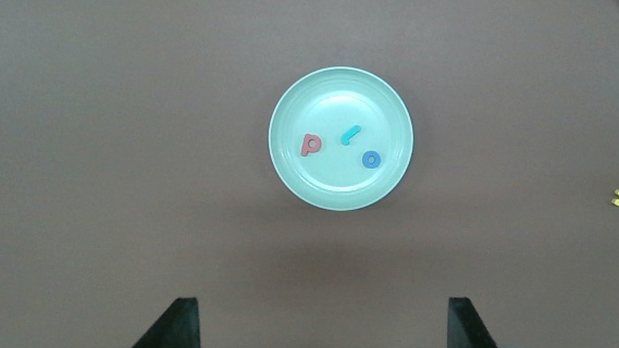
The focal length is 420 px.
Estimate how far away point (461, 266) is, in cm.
62.0
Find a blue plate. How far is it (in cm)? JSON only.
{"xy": [339, 131], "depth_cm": 59.4}
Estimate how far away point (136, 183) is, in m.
0.608
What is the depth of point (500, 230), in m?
0.614
